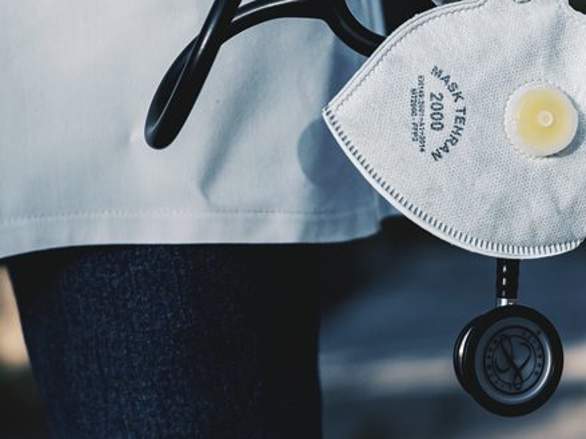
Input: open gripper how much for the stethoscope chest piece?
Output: 4.4 cm
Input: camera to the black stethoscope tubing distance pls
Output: 84.5 cm
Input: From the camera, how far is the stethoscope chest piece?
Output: 85.9 cm
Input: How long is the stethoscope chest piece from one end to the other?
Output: 6.3 cm
